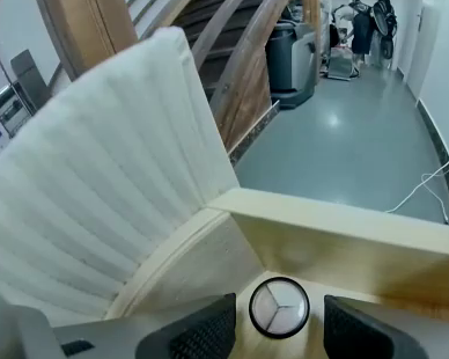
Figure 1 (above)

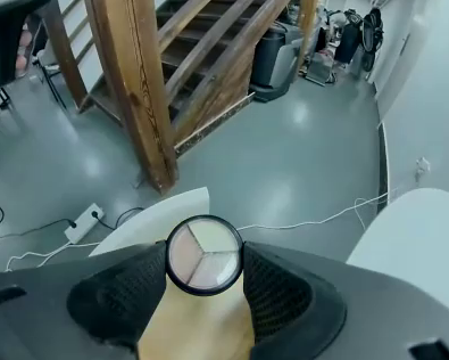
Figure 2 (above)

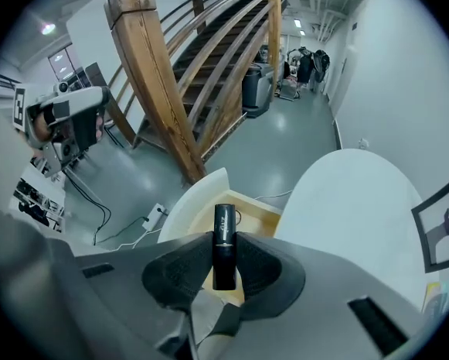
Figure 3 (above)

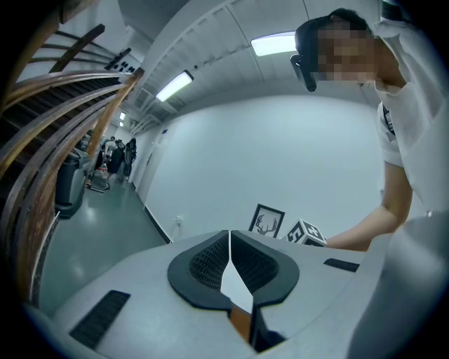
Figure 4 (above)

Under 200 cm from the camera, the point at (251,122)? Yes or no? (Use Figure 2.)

Yes.

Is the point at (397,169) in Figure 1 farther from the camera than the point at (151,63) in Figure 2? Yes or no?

Yes.

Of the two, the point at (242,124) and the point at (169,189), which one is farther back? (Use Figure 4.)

The point at (169,189).

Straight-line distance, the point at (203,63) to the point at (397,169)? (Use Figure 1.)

Approx. 136.3 cm.

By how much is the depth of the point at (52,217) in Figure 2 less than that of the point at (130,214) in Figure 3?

19.9 cm.

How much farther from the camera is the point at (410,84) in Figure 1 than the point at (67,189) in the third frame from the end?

46.1 cm.

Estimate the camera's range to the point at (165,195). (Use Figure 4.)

Approx. 144.1 cm.

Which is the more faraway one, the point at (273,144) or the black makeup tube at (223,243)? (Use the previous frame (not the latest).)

The point at (273,144).

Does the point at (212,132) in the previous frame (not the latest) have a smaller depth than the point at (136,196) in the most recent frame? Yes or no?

Yes.

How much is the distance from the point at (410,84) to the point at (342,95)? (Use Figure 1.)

Approx. 112.1 cm.

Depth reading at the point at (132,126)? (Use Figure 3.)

Approx. 137.2 cm.

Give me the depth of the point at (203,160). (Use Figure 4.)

Approx. 124.6 cm.

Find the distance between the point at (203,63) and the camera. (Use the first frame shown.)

Approx. 108.2 cm.

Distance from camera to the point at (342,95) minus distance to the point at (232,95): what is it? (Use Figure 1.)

Approx. 50.8 cm.

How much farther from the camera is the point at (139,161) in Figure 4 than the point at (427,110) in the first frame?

195.0 cm.

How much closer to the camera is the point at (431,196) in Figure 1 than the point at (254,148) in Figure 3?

73.7 cm.

